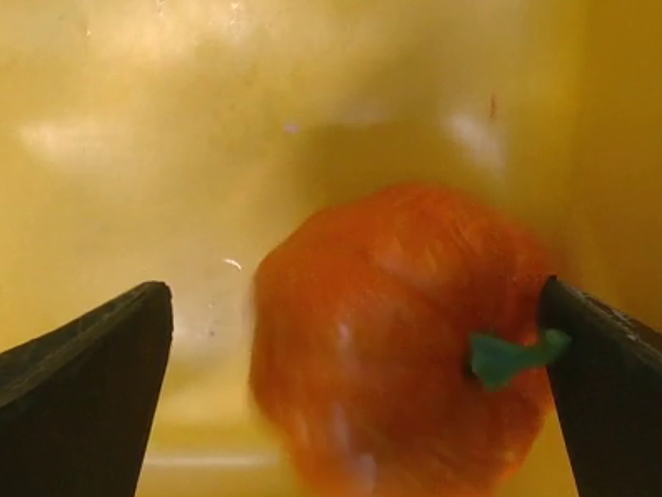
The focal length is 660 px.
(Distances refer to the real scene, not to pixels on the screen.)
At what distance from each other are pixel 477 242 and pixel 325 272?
0.114 ft

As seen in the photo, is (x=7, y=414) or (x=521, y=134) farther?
(x=521, y=134)

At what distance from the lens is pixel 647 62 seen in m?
0.14

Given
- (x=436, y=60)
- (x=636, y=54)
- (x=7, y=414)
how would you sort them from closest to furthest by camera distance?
(x=7, y=414) → (x=636, y=54) → (x=436, y=60)

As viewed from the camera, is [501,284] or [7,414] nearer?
[7,414]

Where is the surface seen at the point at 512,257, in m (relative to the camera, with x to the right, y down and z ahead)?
(0.042, 0.002, 0.150)

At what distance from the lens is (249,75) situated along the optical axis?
0.555ft

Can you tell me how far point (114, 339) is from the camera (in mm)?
118

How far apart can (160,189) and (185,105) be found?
24 millimetres

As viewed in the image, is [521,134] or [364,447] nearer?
[364,447]

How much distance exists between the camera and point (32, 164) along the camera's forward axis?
6.98 inches

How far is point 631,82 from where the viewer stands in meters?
0.14

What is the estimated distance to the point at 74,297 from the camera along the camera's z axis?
0.19 meters

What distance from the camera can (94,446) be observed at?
0.11 meters

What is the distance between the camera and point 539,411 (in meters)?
0.15

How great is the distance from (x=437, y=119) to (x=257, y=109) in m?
0.05

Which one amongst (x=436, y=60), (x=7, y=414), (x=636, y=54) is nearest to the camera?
(x=7, y=414)

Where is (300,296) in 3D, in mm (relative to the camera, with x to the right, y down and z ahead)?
(-7, 11, 150)

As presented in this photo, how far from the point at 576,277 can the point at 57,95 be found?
14.4 centimetres

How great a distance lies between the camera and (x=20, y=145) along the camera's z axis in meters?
0.17

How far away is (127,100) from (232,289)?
0.06 meters

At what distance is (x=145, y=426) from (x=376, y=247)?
0.198ft

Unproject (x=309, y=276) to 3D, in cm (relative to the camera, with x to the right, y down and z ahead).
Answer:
(-0.5, 0.6, 15.0)
